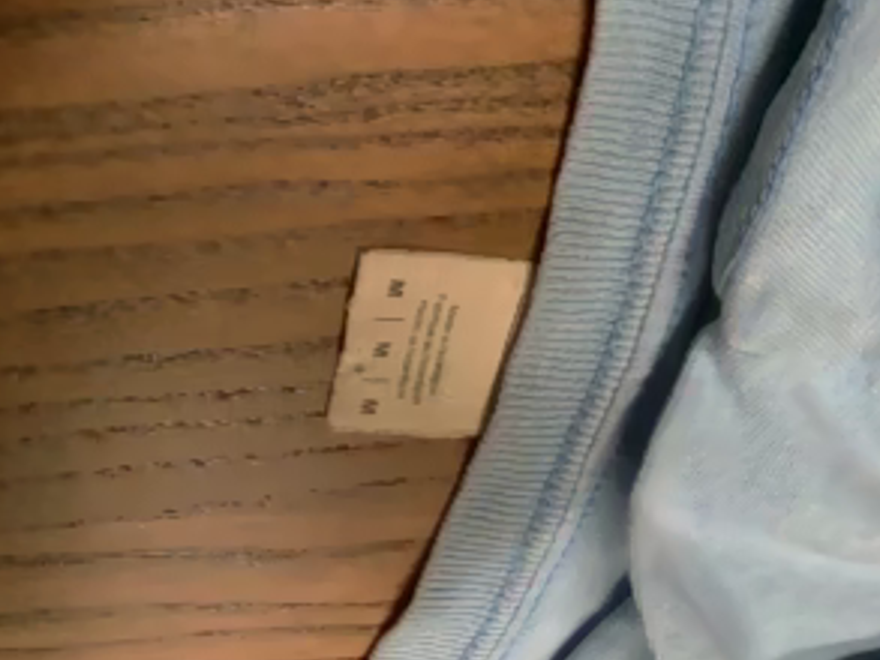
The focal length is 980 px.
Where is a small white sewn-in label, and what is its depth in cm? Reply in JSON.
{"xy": [427, 343], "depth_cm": 13.2}
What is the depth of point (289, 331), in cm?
12.5
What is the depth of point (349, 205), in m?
0.119
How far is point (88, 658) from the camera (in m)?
0.143
